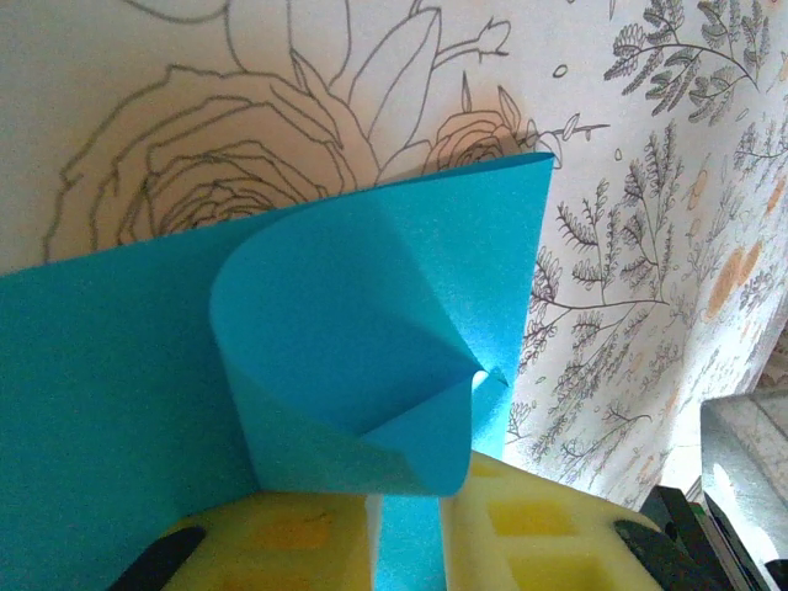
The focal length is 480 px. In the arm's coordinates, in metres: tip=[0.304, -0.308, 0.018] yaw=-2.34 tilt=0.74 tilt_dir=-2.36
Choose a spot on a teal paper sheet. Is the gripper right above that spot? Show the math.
Teal paper sheet: pixel (357, 310)
Where the gripper would land: (392, 459)
Offset right in the picture ≈ -0.007 m
Offset up in the picture ≈ 0.038 m
Picture right, in the arm's axes = (cos(yaw), sin(yaw)) = (cos(-2.34), sin(-2.34)) = (-0.696, -0.718)
Picture up, in the arm's axes = (-sin(yaw), cos(yaw)) = (0.718, -0.696)
Move = offset right × picture right + offset up × picture up = -0.007 × (-0.696, -0.718) + 0.038 × (0.718, -0.696) = (0.032, -0.021) m
Target = tip + move = (0.304, -0.308) + (0.032, -0.021) = (0.336, -0.329) m
Distance to move = √(0.032² + (-0.021)²) = 0.038 m
Lined up (within 0.02 m)? 0.038 ≥ 0.02, so no
